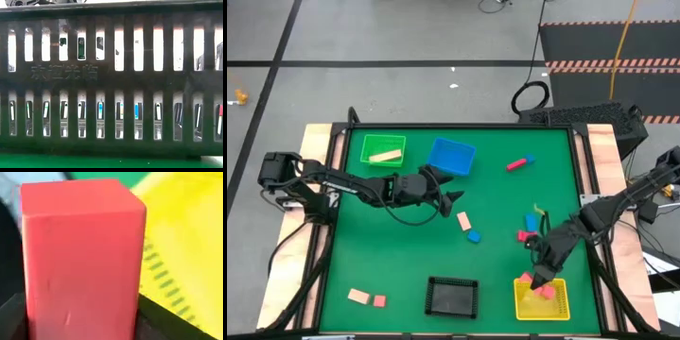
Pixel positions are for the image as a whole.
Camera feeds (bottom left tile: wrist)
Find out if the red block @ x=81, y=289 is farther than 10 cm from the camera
Nope
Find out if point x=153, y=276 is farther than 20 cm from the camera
Yep
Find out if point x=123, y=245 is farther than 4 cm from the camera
Yep
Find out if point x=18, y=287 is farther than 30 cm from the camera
Yep
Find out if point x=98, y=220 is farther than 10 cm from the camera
Nope
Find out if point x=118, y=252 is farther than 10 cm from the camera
Nope
